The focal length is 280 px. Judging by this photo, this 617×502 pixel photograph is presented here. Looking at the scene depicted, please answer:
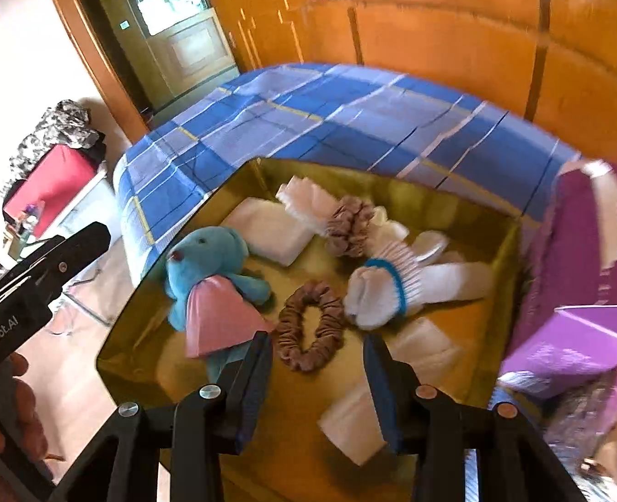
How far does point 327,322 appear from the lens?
202 millimetres

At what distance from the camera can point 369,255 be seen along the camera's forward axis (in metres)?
0.227

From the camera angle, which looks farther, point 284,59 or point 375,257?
point 284,59

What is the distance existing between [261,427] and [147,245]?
278mm

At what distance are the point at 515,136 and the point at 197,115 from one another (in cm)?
63.1

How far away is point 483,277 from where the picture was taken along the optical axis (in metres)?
0.195

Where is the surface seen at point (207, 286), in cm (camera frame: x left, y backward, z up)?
(7.8, -20.9, -2.7)

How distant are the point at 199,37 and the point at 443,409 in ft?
12.260

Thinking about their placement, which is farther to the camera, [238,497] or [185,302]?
[185,302]

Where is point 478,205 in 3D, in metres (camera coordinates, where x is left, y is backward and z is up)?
(-0.134, -0.192, 0.037)

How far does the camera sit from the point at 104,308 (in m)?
1.018

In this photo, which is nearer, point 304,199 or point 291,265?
point 304,199

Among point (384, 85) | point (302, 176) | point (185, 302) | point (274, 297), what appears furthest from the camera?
point (384, 85)

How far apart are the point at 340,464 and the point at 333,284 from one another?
0.146 m

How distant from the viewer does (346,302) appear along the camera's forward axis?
19.5 cm

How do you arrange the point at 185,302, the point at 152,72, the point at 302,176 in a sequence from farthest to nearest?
1. the point at 152,72
2. the point at 302,176
3. the point at 185,302

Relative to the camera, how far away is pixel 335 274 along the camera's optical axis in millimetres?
243

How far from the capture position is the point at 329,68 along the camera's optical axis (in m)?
0.555

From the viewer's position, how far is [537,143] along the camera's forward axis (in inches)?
10.99

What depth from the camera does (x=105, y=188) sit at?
1070 mm

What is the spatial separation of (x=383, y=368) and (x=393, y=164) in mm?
273

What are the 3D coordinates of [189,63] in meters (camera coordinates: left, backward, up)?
(1.411, -2.558, 2.206)

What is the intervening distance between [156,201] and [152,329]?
0.230 meters
